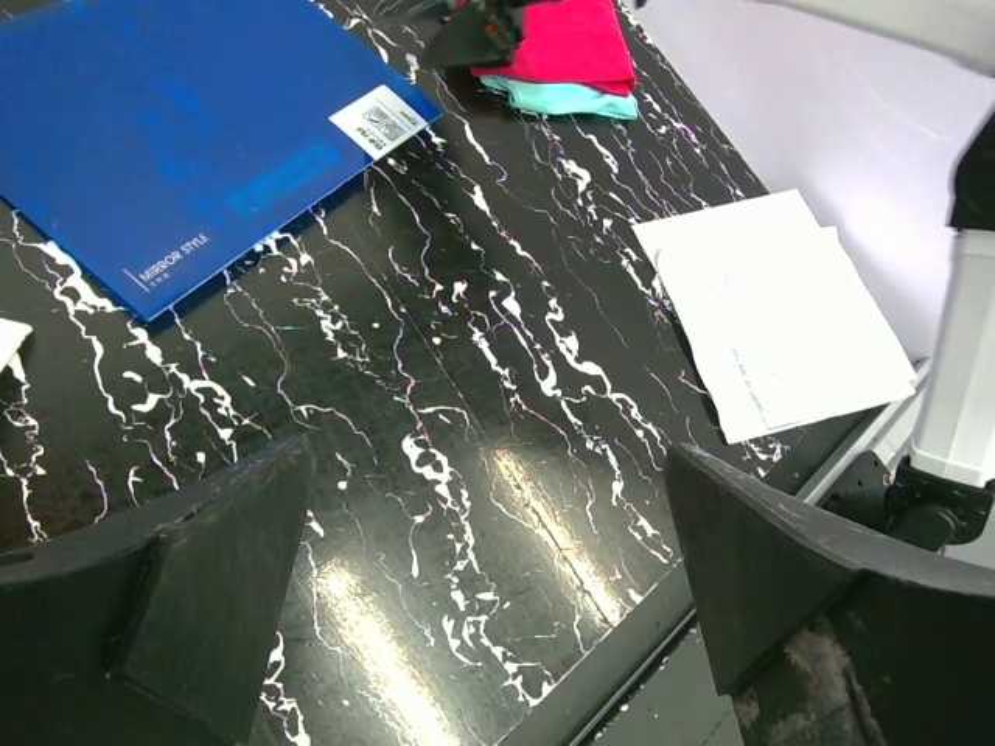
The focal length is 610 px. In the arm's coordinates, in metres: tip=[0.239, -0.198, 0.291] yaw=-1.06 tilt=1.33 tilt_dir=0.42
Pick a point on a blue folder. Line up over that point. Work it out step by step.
Blue folder: at (174, 128)
Where the gripper would land: (325, 584)
Error right in the image ≈ -0.158 m
Error up in the image ≈ 0.319 m
Image right, in the arm's axes = (cos(yaw), sin(yaw)) = (cos(-1.06), sin(-1.06)) = (0.489, -0.872)
Image up, in the arm's axes = (-sin(yaw), cos(yaw)) = (0.872, 0.489)
Move = error right × image right + error up × image up = -0.158 × (0.489, -0.872) + 0.319 × (0.872, 0.489) = (0.201, 0.294) m
Target = tip + move = (0.239, -0.198) + (0.201, 0.294) = (0.440, 0.096) m
Distance to move = √(0.201² + 0.294²) = 0.356 m
Lined up to begin with (within 0.02 m)? 0.356 ≥ 0.02, so no
